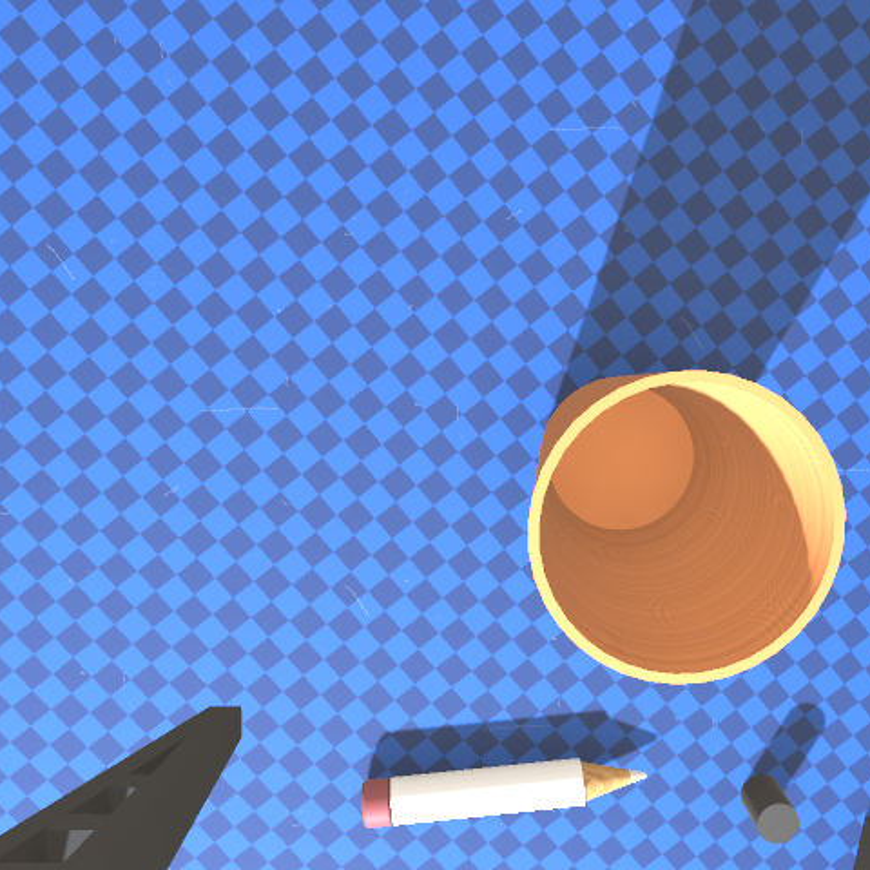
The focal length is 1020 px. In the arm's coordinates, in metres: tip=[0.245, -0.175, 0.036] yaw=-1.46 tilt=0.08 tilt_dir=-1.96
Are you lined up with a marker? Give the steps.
Marker: at (488, 791)
Spot straight below the gripper: (531, 517)
Gap right in the picture ≈ -0.007 m
Gap up in the picture ≈ -0.130 m
Picture right, in the arm's axes = (cos(yaw), sin(yaw)) = (cos(-1.46), sin(-1.46)) = (0.111, -0.994)
Picture up, in the arm's axes = (-sin(yaw), cos(yaw)) = (0.994, 0.111)
Move = gap right × picture right + gap up × picture up = -0.007 × (0.111, -0.994) + (-0.130) × (0.994, 0.111) = (-0.130, -0.007) m
Target = tip + move = (0.245, -0.175) + (-0.130, -0.007) = (0.115, -0.182) m
Length of the move = √((-0.130)² + (-0.007)²) = 0.130 m
Lined up (within 0.02 m)? 0.130 ≥ 0.02, so no
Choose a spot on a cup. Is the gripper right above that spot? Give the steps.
Cup: at (684, 524)
Spot straight below the gripper: (531, 517)
Gap right in the picture ≈ 0.064 m
Gap up in the picture ≈ -0.025 m
Picture right, in the arm's axes = (cos(yaw), sin(yaw)) = (cos(-1.46), sin(-1.46)) = (0.111, -0.994)
Picture up, in the arm's axes = (-sin(yaw), cos(yaw)) = (0.994, 0.111)
Move = gap right × picture right + gap up × picture up = 0.064 × (0.111, -0.994) + (-0.025) × (0.994, 0.111) = (-0.018, -0.066) m
Target = tip + move = (0.245, -0.175) + (-0.018, -0.066) = (0.227, -0.241) m
Length of the move = √((-0.018)² + (-0.066)²) = 0.068 m
Lined up (within 0.02 m)? 0.068 ≥ 0.02, so no
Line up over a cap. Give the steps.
Cap: at (769, 809)
Spot straight below the gripper: (531, 517)
Gap right in the picture ≈ 0.099 m
Gap up in the picture ≈ -0.137 m
Picture right, in the arm's axes = (cos(yaw), sin(yaw)) = (cos(-1.46), sin(-1.46)) = (0.111, -0.994)
Picture up, in the arm's axes = (-sin(yaw), cos(yaw)) = (0.994, 0.111)
Move = gap right × picture right + gap up × picture up = 0.099 × (0.111, -0.994) + (-0.137) × (0.994, 0.111) = (-0.125, -0.114) m
Target = tip + move = (0.245, -0.175) + (-0.125, -0.114) = (0.120, -0.289) m
Length of the move = √((-0.125)² + (-0.114)²) = 0.169 m
Lined up to begin with (within 0.02 m)? 0.169 ≥ 0.02, so no
